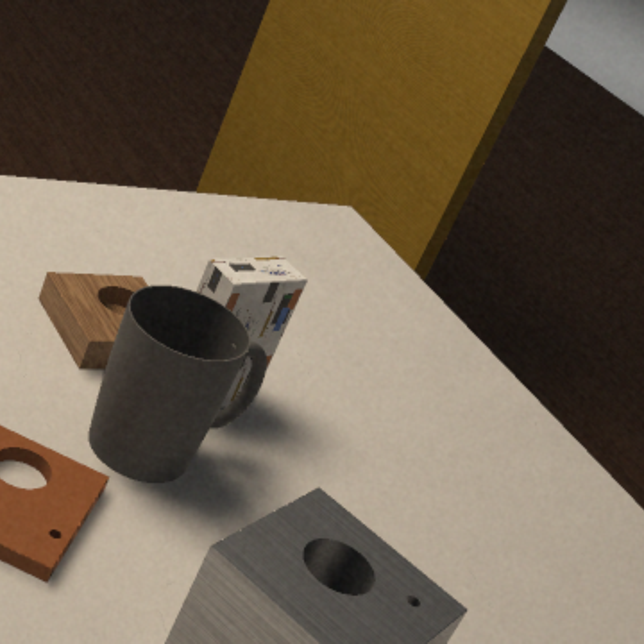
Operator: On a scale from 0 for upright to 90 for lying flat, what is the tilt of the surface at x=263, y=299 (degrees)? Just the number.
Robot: 0
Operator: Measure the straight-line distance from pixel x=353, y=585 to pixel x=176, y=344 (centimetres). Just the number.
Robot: 20.7
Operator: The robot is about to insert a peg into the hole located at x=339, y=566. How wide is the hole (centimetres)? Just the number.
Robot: 4.0
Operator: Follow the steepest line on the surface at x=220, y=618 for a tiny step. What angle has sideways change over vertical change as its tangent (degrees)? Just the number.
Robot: 0
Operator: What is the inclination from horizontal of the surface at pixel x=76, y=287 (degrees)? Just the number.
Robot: 0
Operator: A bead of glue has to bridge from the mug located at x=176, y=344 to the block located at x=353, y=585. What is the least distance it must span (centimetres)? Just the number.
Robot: 8.7
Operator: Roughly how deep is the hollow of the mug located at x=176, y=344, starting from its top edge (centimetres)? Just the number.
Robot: 9.5
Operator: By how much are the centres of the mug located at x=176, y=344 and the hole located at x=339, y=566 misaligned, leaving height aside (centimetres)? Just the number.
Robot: 17.9
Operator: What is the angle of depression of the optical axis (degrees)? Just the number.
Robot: 27
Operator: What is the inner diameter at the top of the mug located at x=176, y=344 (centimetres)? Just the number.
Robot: 7.5
